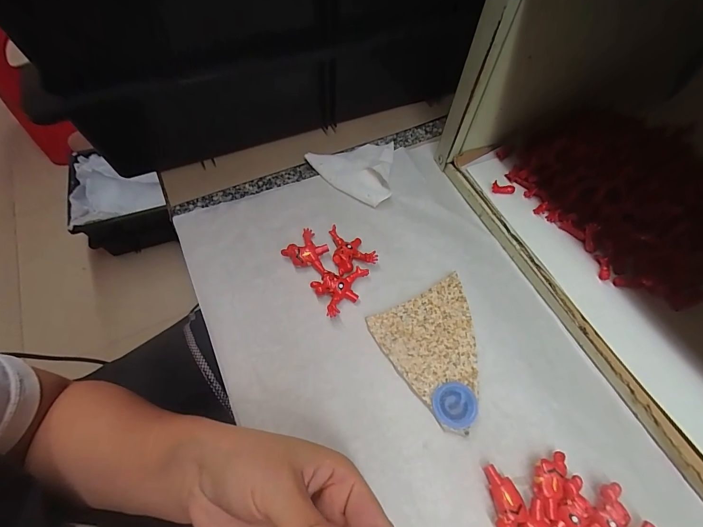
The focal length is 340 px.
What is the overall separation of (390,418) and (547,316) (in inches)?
5.90

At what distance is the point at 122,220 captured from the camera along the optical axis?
96.6cm

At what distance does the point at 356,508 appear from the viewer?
0.161 metres

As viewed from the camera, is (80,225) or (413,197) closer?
(413,197)

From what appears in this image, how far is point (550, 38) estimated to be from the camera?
24.9 centimetres

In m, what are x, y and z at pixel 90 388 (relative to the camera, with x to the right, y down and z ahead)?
(-0.218, 0.105, 0.281)

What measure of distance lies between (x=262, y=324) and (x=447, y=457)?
6.37 inches

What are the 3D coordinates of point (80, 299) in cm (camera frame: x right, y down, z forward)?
(-101.5, 13.7, 126.8)

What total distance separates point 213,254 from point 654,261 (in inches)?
14.06

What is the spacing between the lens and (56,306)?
4.091 ft

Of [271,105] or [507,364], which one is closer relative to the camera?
[507,364]

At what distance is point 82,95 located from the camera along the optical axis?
23.8cm

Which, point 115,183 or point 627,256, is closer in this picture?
point 627,256

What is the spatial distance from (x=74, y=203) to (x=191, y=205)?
0.896 m

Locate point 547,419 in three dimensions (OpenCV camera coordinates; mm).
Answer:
(137, 108, 235)

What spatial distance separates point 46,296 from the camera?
4.056ft

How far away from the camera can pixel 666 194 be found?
28.6cm

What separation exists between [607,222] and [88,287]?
5.110 ft

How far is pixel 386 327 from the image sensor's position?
26.0 cm

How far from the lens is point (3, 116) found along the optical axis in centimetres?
112.3

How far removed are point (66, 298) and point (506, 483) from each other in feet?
5.101

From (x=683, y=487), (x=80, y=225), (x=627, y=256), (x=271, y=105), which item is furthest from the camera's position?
(x=80, y=225)

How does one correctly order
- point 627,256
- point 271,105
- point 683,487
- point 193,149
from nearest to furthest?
point 683,487 → point 627,256 → point 193,149 → point 271,105
